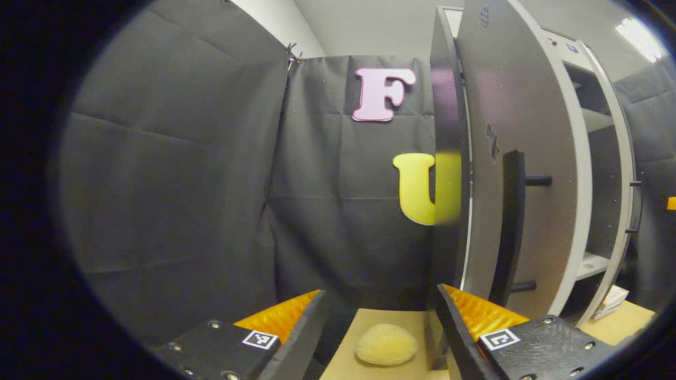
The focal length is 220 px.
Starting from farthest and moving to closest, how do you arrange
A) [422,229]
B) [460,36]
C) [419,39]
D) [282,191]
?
[419,39] > [282,191] > [422,229] > [460,36]

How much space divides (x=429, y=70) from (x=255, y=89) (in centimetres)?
80.4

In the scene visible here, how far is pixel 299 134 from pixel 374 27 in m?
1.96

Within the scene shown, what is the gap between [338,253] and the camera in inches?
33.06

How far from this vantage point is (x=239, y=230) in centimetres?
71.6

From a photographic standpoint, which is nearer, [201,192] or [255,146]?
[201,192]

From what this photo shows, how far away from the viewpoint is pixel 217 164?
25.61 inches

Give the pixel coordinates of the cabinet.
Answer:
(604, 137)

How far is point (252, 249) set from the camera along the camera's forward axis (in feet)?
2.51

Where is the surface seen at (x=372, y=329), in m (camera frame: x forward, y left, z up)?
(0.579, -0.086, -0.527)

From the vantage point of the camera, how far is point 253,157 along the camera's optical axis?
814 mm

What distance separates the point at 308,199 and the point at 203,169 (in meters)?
0.44

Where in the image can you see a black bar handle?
[510,226]

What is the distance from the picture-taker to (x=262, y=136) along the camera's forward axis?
86.0cm

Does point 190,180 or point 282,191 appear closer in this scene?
point 190,180

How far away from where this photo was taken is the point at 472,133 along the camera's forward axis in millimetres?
298

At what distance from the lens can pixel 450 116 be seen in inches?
13.96

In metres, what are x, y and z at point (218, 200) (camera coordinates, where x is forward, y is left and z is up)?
(0.648, 0.400, -0.042)

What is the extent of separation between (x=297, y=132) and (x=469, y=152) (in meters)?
0.78
